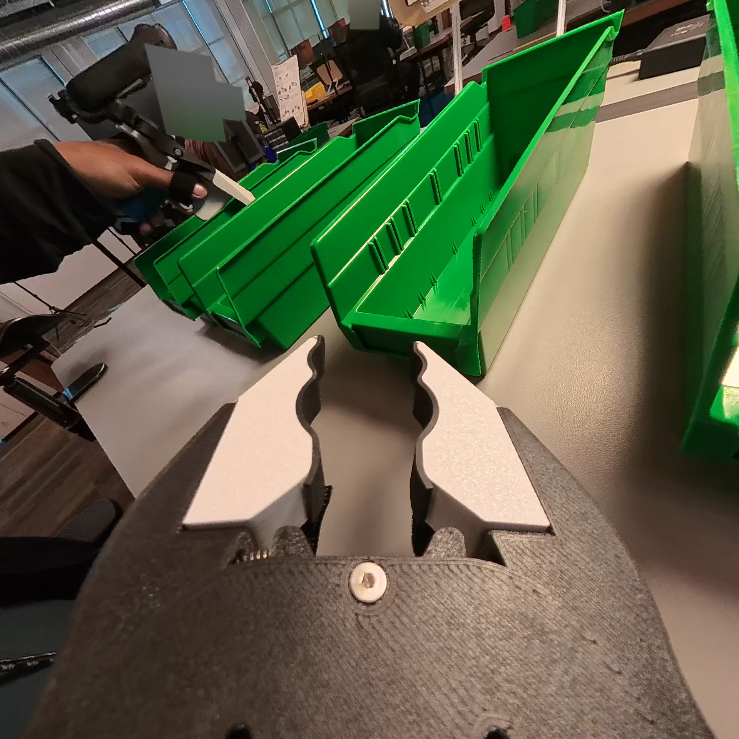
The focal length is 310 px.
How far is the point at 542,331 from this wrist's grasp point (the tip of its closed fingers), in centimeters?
12.7

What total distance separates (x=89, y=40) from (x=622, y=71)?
786.6 cm

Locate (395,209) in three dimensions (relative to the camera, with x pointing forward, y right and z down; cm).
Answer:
(22.7, 1.9, -11.7)

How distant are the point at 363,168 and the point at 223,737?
35.8 cm

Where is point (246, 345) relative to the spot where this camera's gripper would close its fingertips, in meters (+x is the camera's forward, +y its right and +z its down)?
(0.202, -0.140, -0.013)

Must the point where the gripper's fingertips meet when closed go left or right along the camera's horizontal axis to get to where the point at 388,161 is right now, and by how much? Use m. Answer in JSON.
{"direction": "right", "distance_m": 0.022}

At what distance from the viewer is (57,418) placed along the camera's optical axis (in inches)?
19.43

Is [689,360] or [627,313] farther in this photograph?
[627,313]

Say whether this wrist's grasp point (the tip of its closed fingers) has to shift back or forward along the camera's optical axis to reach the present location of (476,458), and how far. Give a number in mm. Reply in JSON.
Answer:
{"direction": "back", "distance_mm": 75}

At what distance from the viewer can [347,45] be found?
307.0cm

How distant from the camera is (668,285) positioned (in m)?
0.188

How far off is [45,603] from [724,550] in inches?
17.12

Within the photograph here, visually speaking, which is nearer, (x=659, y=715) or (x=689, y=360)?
(x=659, y=715)

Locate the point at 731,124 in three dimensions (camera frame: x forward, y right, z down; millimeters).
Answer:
(102, 119, -81)

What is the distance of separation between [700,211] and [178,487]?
10.05 inches

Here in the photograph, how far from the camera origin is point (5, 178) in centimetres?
28.2

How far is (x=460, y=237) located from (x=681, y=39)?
0.345 meters

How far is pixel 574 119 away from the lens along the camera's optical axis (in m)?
0.205

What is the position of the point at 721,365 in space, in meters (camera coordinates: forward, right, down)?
(0.087, 0.098, -0.001)

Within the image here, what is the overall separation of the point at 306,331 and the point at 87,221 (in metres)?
0.267

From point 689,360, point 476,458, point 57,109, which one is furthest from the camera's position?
point 57,109

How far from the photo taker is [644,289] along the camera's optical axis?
193mm

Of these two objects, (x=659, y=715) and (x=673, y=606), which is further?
(x=673, y=606)

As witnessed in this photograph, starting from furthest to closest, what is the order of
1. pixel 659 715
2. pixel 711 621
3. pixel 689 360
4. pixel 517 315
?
1. pixel 517 315
2. pixel 689 360
3. pixel 711 621
4. pixel 659 715

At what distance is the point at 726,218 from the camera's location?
100 millimetres

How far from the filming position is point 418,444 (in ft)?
0.266

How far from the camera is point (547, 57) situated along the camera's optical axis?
0.864ft
